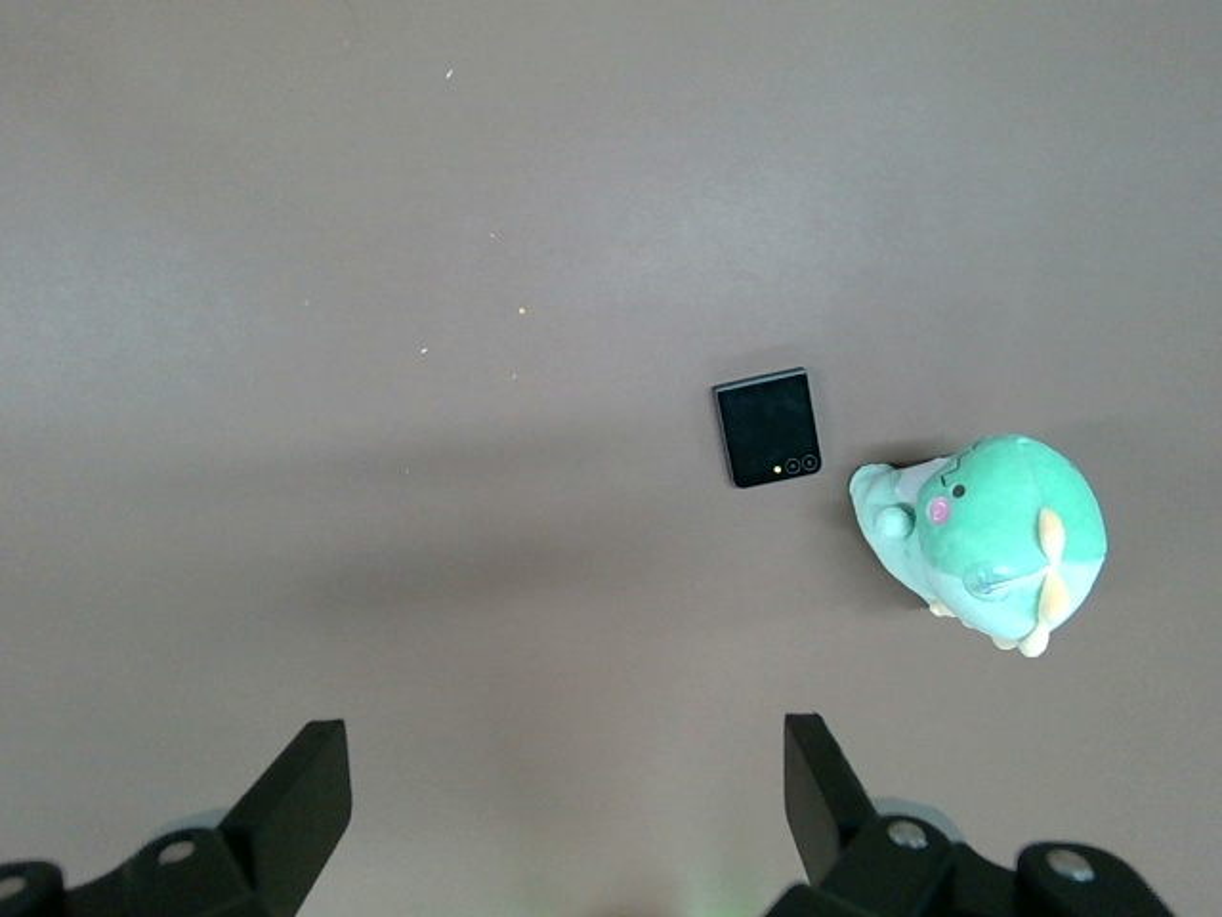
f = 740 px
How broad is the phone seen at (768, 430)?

approximately 7.2 cm

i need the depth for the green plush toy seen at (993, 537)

approximately 42.6 cm

